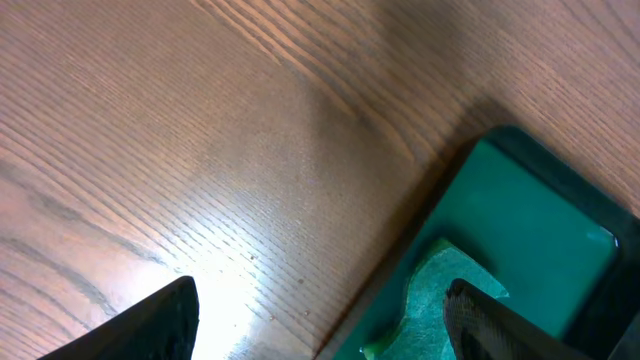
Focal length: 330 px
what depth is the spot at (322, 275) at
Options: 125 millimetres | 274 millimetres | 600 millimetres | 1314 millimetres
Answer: 274 millimetres
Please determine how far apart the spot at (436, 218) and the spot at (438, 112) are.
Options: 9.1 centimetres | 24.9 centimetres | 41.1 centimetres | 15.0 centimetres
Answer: 9.1 centimetres
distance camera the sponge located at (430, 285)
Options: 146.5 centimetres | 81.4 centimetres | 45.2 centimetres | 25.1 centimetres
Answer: 25.1 centimetres
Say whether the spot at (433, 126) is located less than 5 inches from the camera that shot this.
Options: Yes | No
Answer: No
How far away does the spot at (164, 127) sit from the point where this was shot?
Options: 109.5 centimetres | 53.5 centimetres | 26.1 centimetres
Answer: 26.1 centimetres
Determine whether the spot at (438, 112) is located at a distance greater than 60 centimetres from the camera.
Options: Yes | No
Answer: No
